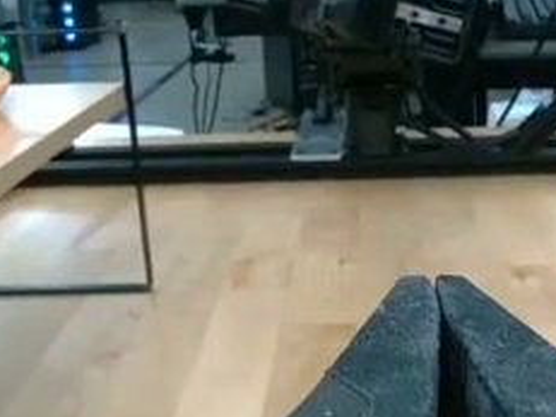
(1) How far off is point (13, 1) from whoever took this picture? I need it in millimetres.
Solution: roughly 4471 millimetres
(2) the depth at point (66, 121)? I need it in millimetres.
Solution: roughly 431 millimetres
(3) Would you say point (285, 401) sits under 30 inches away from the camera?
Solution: yep
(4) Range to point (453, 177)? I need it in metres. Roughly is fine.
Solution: roughly 0.74 metres
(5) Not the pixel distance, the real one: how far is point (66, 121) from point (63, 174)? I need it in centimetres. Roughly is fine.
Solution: roughly 38 centimetres
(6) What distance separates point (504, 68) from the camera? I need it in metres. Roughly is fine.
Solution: roughly 0.88 metres
